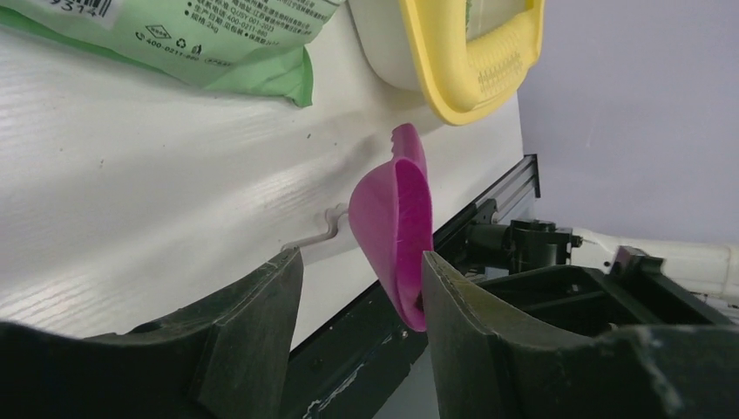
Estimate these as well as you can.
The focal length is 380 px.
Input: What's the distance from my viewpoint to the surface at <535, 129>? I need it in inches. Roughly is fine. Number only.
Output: 29
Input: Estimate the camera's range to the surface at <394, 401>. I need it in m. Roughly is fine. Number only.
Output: 0.44
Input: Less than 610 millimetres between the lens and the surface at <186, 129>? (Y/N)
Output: Y
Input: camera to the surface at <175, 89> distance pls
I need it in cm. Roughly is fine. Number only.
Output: 25
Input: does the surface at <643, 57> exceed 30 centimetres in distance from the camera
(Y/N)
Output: Y
